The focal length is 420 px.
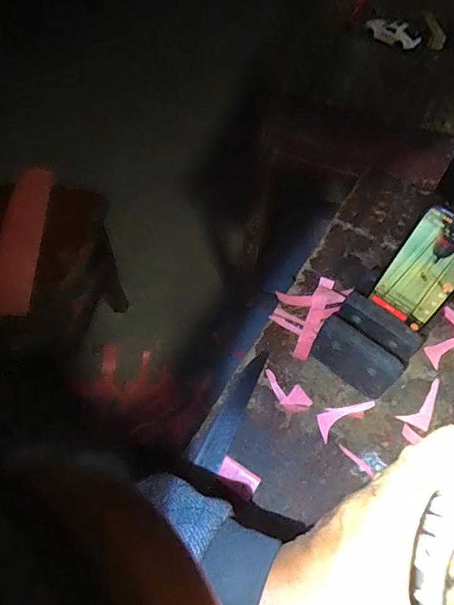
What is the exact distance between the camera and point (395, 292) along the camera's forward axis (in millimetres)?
515

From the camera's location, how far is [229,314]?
127.8cm

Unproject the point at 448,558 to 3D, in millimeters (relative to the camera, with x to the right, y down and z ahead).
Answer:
(123, 142, 236)

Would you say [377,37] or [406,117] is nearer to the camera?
[377,37]

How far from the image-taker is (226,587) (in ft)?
0.793

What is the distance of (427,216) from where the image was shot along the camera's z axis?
17.94 inches

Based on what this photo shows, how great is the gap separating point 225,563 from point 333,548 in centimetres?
6.4

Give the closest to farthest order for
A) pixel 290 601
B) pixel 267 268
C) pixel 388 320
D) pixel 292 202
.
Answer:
pixel 290 601 < pixel 388 320 < pixel 292 202 < pixel 267 268

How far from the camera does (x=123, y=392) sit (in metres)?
1.178

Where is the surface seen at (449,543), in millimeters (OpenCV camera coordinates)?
(125, 135, 238)

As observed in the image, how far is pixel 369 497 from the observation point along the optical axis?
241 millimetres

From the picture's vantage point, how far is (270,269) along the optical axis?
121.3cm

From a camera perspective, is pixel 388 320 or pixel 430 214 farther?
pixel 388 320

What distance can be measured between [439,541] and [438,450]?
49mm

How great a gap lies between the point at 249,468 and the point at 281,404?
8.7 centimetres

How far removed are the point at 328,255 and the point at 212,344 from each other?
662 millimetres

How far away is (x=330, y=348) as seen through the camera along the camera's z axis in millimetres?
516

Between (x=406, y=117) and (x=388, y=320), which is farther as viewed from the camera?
(x=406, y=117)

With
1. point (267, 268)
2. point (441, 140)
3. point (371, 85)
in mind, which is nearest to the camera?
point (441, 140)

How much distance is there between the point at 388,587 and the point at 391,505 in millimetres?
39

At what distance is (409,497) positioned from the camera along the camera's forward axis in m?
0.236

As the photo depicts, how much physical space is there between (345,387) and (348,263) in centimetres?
20.1

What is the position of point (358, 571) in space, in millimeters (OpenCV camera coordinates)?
(70, 143, 226)
